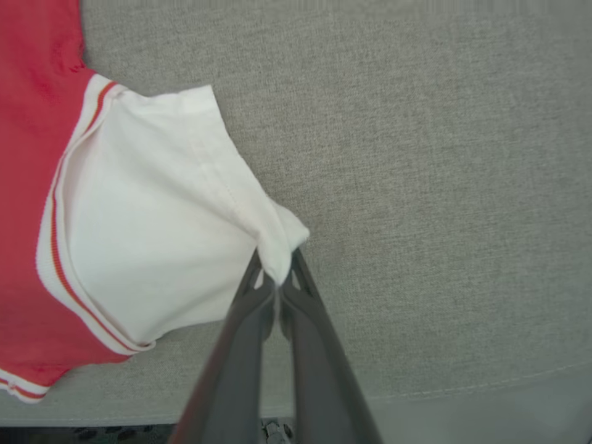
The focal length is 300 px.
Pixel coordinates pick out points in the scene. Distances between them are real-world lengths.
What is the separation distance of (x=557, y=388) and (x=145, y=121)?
25.3 cm

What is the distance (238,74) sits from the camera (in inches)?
5.97

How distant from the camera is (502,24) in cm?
16.0

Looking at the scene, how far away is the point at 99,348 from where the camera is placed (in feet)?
0.468

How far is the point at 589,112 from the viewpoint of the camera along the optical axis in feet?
0.537

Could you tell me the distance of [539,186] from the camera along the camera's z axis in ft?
0.532

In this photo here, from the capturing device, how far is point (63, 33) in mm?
142

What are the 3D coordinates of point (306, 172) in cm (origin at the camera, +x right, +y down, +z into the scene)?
(0.5, -2.5, 15.3)

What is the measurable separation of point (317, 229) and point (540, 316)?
0.124 m

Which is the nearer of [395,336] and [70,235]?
[70,235]

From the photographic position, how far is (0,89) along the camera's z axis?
0.139m

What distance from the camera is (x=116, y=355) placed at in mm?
146

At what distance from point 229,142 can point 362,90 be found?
0.075 m

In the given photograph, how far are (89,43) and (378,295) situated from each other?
20.4 cm

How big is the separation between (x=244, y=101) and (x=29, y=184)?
0.384ft

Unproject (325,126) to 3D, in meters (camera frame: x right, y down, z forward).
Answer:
(0.015, -0.048, 0.154)

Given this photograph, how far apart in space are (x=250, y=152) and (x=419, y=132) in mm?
85

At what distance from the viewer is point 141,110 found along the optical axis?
0.129 meters

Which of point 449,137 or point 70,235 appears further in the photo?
point 449,137

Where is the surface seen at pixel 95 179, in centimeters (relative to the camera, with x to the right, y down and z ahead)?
(-8.8, -1.9, 12.3)

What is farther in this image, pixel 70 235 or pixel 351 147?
pixel 351 147
